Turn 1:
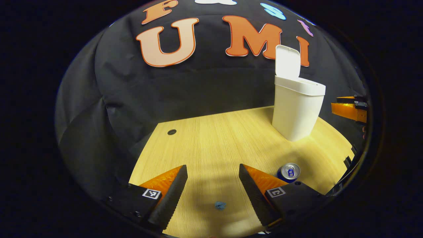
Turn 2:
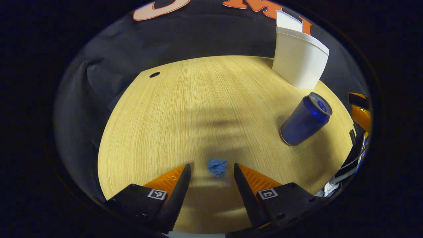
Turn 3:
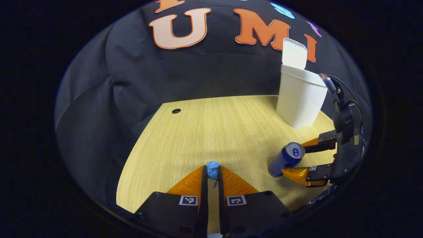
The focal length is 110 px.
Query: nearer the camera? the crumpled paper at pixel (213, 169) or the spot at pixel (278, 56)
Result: Looking at the crumpled paper at pixel (213, 169) and the spot at pixel (278, 56), what sits nearer the lens is the crumpled paper at pixel (213, 169).
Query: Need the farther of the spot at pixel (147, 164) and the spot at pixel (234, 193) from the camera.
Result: Checking the spot at pixel (147, 164) against the spot at pixel (234, 193), the farther from the camera turns out to be the spot at pixel (147, 164).
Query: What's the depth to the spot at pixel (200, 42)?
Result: The spot at pixel (200, 42) sits 35 centimetres from the camera.
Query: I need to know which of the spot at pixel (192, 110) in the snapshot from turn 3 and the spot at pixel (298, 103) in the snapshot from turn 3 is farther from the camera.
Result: When the spot at pixel (192, 110) in the snapshot from turn 3 and the spot at pixel (298, 103) in the snapshot from turn 3 are compared by camera distance, the farther is the spot at pixel (192, 110) in the snapshot from turn 3.
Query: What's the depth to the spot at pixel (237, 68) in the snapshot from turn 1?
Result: The spot at pixel (237, 68) in the snapshot from turn 1 is at a depth of 44 centimetres.
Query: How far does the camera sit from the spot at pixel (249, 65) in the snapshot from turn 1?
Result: From where the picture was taken, the spot at pixel (249, 65) in the snapshot from turn 1 is about 44 centimetres away.
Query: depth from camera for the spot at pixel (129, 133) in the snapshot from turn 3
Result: In camera coordinates, the spot at pixel (129, 133) in the snapshot from turn 3 has a depth of 46 centimetres.
